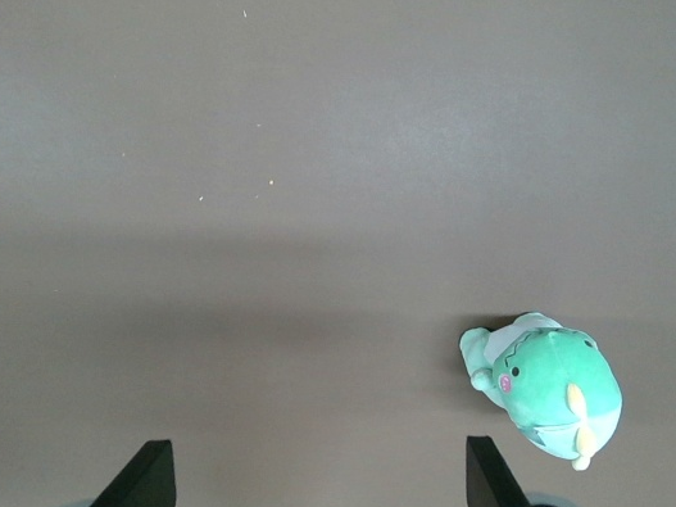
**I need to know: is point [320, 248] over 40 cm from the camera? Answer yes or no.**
Yes.

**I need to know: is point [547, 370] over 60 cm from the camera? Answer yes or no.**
No.

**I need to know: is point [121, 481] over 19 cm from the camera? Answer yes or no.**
No.

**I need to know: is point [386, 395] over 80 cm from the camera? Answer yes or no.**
No.

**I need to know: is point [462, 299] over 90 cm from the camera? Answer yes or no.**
No.

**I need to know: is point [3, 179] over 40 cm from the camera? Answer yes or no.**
Yes.

